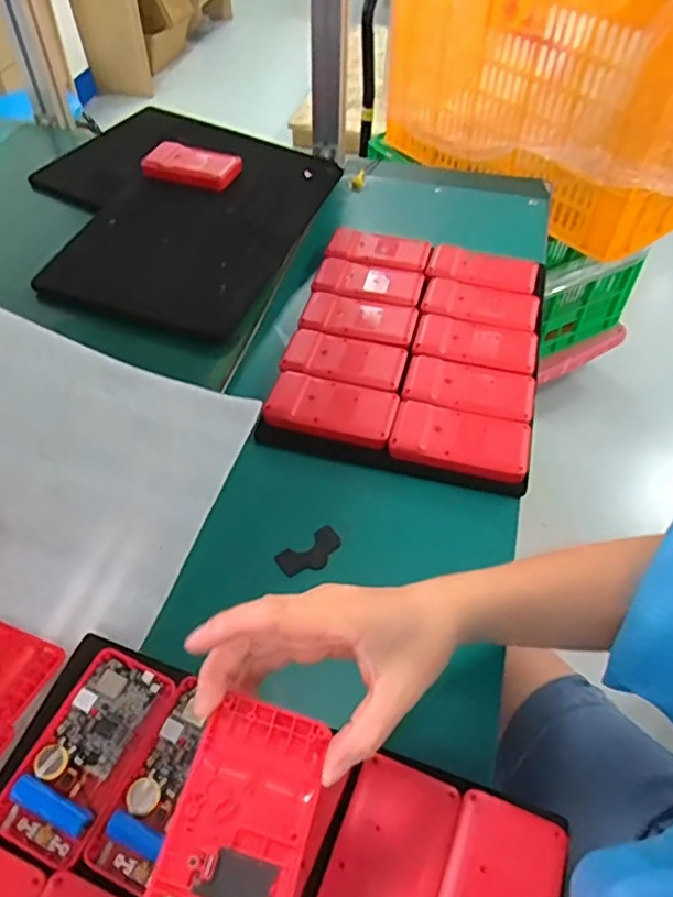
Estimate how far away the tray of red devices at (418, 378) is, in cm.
65.4
